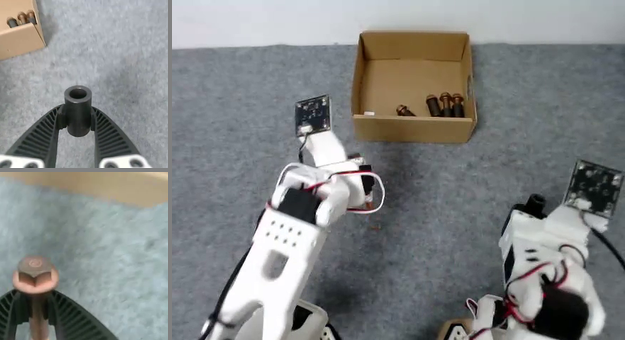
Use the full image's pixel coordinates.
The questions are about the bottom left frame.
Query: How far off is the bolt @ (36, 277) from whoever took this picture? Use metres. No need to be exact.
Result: I'd estimate 0.11 m.
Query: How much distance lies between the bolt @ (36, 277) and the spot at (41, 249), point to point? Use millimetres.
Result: Straight line: 133 mm.
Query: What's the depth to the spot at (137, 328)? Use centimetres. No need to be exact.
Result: Maybe 28 cm.
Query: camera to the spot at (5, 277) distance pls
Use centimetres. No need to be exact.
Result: Depth: 22 cm.
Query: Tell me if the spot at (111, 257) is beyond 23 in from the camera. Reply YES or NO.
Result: NO
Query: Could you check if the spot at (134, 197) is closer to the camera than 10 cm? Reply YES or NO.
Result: NO
